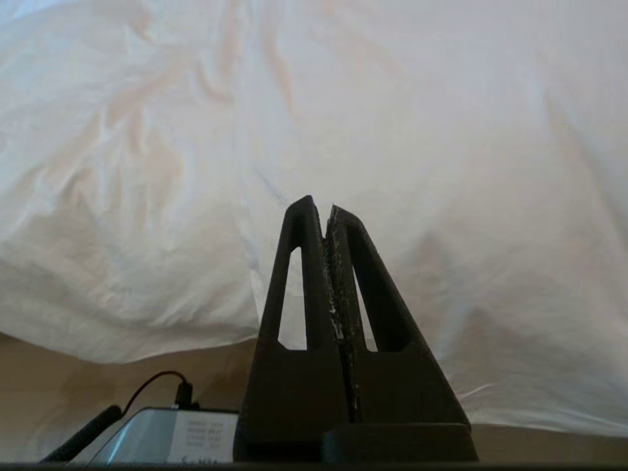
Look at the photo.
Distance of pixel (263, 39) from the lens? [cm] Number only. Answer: 43
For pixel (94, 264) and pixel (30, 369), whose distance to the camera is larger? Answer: pixel (30, 369)
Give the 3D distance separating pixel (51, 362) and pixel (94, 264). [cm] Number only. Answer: 77
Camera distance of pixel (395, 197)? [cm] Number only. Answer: 33
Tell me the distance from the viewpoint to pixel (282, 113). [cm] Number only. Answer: 39
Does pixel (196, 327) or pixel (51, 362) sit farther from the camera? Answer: pixel (51, 362)
